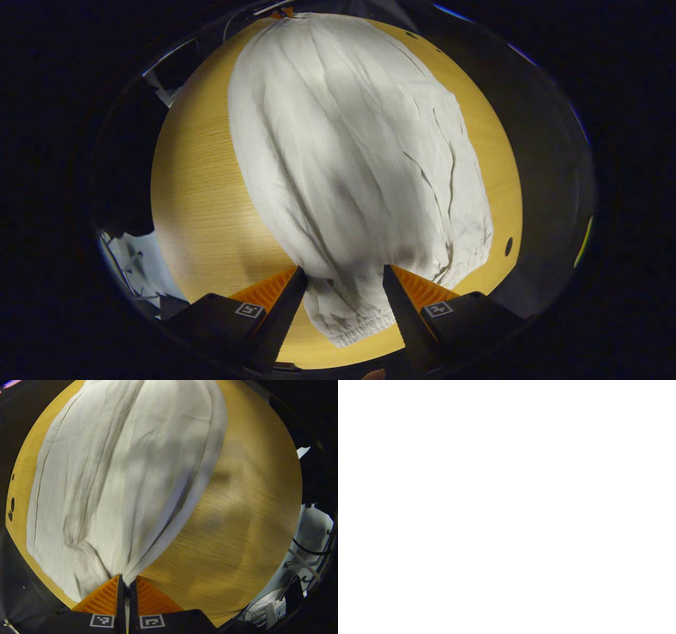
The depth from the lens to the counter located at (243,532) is 11.9 cm.
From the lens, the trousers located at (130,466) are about 13.5 cm away.
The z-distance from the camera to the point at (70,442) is 16.5 cm.
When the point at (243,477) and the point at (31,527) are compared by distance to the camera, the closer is the point at (243,477).
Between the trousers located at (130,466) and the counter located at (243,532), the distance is 13.3 cm.
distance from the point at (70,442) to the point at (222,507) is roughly 24.3 cm
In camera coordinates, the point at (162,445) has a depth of 12.6 cm.
